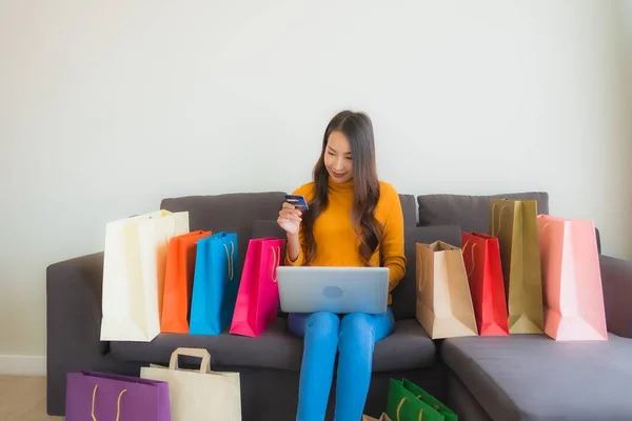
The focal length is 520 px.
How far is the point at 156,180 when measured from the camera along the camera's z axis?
2477 millimetres

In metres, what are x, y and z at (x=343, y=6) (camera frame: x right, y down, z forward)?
(0.13, -0.94, 2.39)

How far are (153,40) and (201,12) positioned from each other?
267mm

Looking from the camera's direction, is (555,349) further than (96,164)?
No

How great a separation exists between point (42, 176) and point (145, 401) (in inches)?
58.8

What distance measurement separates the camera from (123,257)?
1.69m

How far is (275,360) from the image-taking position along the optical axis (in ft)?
5.34

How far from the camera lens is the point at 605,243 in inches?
94.7

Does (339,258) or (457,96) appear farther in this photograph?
(457,96)

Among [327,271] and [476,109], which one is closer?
[327,271]

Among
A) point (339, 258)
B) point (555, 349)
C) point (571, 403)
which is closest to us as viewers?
point (571, 403)

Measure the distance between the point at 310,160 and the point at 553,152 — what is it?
1.13m

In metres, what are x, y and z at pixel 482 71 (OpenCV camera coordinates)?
(0.77, -0.65, 2.38)

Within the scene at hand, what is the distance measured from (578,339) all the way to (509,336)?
0.20 meters

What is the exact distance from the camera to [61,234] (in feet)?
8.20

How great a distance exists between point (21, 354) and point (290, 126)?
5.59 ft

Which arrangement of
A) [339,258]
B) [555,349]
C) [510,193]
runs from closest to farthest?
[555,349]
[339,258]
[510,193]

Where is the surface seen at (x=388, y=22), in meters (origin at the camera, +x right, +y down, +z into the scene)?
(0.33, -0.87, 2.38)

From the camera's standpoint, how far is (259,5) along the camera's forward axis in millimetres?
2406

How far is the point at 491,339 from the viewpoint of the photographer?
1.61 metres

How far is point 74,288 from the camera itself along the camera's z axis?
5.67 feet

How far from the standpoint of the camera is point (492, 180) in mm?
2408

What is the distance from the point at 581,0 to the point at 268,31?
1.44 meters
